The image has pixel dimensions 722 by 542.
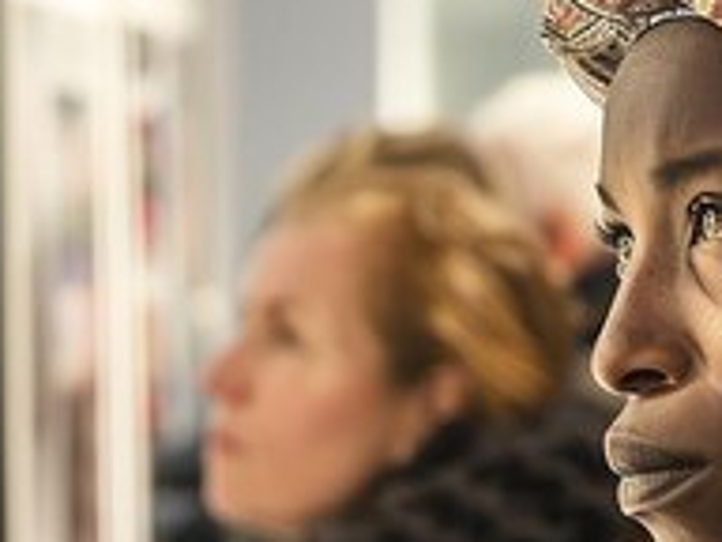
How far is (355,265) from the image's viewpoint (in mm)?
3879

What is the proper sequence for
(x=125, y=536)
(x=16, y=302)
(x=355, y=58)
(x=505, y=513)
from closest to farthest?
(x=505, y=513)
(x=16, y=302)
(x=125, y=536)
(x=355, y=58)

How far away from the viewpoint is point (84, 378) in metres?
4.56

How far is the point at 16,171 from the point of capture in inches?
161

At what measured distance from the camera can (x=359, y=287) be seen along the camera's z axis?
3.87 m

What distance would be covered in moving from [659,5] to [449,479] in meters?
1.45

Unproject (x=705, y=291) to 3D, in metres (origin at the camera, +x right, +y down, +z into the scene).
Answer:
(0.21, 0.01, 2.07)

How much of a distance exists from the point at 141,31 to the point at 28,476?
41.8 inches

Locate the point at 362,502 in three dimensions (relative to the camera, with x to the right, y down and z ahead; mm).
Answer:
(2, 261, 3779)

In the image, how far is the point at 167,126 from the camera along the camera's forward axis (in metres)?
5.30

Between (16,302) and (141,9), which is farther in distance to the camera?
(141,9)

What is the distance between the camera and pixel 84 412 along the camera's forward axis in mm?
4560

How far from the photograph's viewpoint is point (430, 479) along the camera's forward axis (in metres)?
3.55

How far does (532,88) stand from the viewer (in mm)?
6006

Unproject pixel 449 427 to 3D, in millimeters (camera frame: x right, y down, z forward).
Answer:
(97, 171, 3677)

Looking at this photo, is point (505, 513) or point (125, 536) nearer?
point (505, 513)

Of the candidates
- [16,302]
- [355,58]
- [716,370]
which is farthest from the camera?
[355,58]

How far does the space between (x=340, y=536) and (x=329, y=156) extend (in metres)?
0.75

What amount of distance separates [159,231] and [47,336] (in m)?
0.93

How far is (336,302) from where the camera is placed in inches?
152

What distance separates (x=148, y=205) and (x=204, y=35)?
718 mm

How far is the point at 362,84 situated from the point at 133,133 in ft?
10.0
